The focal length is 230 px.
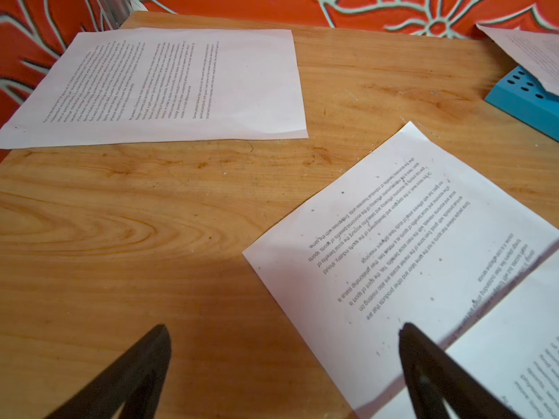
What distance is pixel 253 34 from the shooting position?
1.095 ft

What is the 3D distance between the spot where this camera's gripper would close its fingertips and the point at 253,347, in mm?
64

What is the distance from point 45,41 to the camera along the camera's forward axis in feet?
0.945

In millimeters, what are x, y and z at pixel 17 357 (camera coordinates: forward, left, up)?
(146, 156, -83)

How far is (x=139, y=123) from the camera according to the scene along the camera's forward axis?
242mm

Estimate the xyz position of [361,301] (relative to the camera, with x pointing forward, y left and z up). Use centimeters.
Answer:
(16.2, -5.7, -5.8)

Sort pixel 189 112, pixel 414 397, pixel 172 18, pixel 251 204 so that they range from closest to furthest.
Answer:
pixel 414 397 < pixel 251 204 < pixel 189 112 < pixel 172 18

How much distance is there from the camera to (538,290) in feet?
0.535

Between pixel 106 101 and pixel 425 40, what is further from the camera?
pixel 425 40

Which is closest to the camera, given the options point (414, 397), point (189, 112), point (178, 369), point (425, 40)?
point (414, 397)

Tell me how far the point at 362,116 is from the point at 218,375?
25.1 cm

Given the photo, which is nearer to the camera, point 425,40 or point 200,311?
point 200,311

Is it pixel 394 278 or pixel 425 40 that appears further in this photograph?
pixel 425 40

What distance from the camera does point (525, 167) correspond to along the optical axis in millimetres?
220

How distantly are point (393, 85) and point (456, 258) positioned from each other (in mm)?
205

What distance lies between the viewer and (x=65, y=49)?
0.312 metres

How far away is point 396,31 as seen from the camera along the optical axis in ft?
1.206

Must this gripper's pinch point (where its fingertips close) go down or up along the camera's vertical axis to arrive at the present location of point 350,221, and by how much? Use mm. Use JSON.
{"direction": "up", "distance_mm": 39}

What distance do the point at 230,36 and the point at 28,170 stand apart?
277 millimetres

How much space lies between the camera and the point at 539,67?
0.271m

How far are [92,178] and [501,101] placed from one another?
42.8cm

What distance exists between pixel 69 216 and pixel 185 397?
15.8 cm

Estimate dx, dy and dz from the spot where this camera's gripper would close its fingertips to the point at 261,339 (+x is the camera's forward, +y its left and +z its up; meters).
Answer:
(0.055, 0.012, -0.029)

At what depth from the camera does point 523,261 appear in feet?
0.574

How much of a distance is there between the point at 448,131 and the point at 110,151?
34.0cm

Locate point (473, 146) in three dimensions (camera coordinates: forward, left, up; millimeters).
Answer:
(233, -197, 60)

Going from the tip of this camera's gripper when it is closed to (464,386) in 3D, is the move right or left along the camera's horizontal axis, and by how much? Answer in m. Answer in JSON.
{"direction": "right", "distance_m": 0.049}
